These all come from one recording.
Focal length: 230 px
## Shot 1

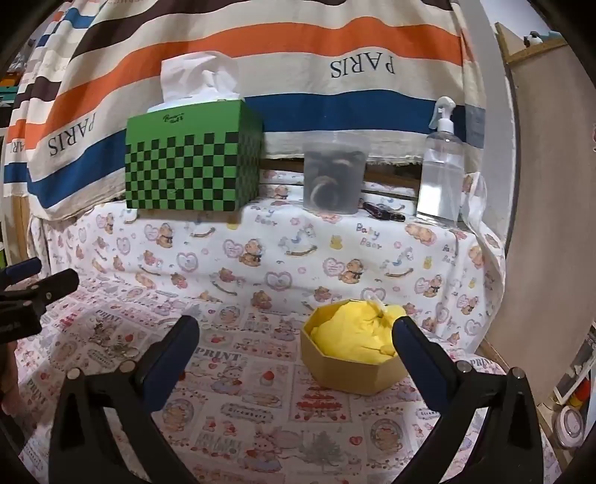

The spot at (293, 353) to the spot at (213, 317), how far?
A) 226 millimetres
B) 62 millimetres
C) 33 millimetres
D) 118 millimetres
D

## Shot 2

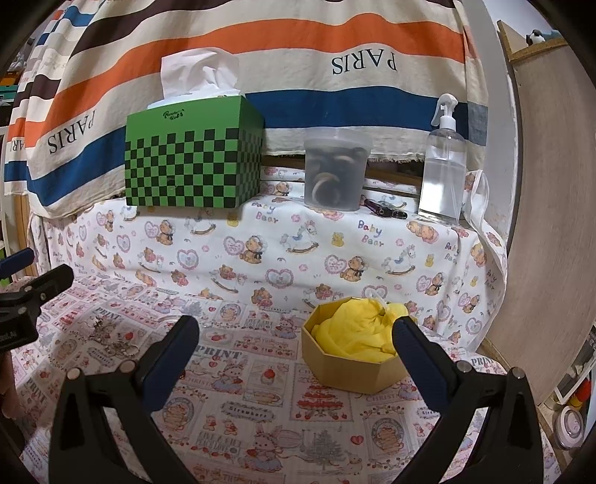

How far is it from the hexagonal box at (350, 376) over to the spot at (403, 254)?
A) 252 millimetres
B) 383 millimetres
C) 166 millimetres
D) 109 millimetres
C

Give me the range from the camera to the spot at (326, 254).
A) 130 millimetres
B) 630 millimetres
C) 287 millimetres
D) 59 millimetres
C

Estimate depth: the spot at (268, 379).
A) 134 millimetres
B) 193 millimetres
B

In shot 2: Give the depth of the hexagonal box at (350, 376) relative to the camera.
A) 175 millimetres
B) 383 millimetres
A

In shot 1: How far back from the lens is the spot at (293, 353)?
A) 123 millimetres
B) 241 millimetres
B

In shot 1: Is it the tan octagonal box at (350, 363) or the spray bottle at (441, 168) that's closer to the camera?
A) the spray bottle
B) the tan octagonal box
B

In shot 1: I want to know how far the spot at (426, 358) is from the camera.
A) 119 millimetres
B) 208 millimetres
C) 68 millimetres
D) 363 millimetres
C

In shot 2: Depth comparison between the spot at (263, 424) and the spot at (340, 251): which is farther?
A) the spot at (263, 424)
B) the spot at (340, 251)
B

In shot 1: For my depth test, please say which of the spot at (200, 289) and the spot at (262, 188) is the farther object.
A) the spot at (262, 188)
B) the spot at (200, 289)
A

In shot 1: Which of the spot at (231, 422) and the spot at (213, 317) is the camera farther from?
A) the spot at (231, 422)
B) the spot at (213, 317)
B

